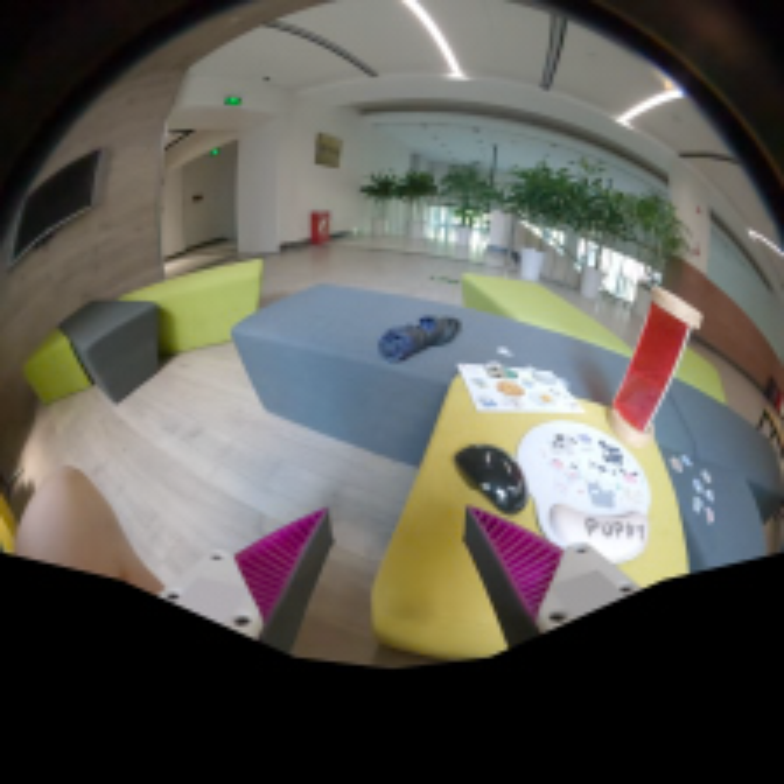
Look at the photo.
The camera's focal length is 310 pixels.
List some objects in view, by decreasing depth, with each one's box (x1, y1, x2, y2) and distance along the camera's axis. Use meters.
1. green potted plant: [360, 172, 399, 234], 5.541 m
2. green potted plant: [396, 172, 438, 238], 5.376 m
3. green potted plant: [441, 164, 500, 245], 5.024 m
4. red fire extinguisher box: [312, 210, 329, 245], 4.849 m
5. framed wall picture: [315, 133, 343, 168], 4.328 m
6. green potted plant: [504, 161, 574, 280], 3.007 m
7. green potted plant: [570, 158, 634, 298], 2.738 m
8. green upholstered bench: [122, 259, 262, 354], 1.375 m
9. green upholstered bench: [462, 273, 724, 402], 1.153 m
10. dark gray ottoman: [231, 284, 693, 466], 0.764 m
11. black computer mouse: [455, 444, 528, 514], 0.335 m
12. white mouse pad: [518, 420, 651, 564], 0.325 m

